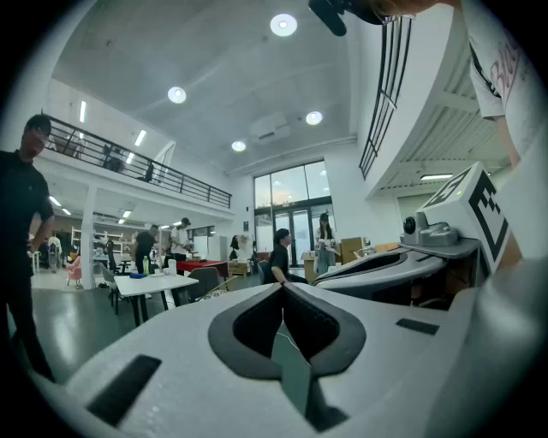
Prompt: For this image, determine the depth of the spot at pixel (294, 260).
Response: 488 centimeters

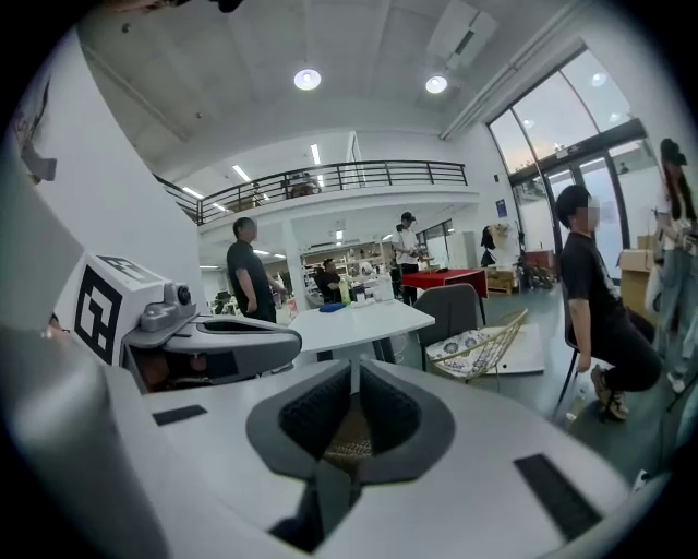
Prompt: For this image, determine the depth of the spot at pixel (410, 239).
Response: 269 centimeters

